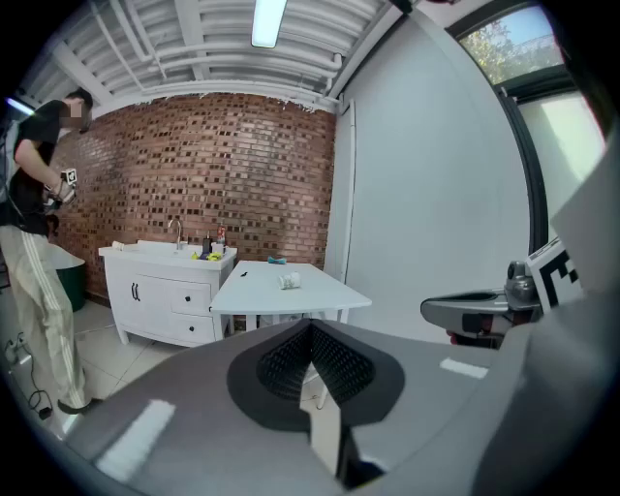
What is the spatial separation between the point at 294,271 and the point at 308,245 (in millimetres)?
498

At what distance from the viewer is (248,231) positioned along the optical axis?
123.1 cm

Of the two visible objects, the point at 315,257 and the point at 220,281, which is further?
the point at 315,257

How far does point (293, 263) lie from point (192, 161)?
133.1 cm

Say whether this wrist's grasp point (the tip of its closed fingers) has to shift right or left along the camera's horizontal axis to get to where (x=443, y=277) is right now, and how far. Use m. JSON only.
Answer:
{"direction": "right", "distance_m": 0.506}

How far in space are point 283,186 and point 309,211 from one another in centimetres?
34.1

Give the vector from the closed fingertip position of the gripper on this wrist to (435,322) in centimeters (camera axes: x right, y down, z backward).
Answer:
(13.6, 3.2, -1.5)

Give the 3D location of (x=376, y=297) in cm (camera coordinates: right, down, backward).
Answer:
(38.6, 29.2, -77.3)

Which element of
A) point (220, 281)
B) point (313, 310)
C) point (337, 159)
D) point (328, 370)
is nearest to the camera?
point (328, 370)

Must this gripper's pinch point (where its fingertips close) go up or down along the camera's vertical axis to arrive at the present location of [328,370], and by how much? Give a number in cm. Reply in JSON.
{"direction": "down", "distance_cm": 3.0}

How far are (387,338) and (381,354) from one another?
0.018m

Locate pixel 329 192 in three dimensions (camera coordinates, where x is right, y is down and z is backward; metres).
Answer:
(0.208, -0.559, -1.419)

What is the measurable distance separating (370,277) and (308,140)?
1412 millimetres

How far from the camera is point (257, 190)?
1.217 m

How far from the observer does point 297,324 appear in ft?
0.328

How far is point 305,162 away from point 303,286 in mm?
1209

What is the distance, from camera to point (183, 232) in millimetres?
1055

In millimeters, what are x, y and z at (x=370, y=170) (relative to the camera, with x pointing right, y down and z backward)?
(413, -524, -877)

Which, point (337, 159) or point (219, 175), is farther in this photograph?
point (337, 159)

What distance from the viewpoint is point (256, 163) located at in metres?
1.188

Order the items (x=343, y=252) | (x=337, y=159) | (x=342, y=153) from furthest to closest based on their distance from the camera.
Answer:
(x=337, y=159) > (x=342, y=153) > (x=343, y=252)

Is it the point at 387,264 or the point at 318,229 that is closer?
the point at 387,264

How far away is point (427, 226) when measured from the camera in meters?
0.520

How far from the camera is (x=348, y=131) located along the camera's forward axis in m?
1.129

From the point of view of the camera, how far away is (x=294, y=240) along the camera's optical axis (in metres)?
1.363

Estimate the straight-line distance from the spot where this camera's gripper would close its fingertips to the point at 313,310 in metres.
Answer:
0.393

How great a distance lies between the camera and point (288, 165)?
127.3 centimetres
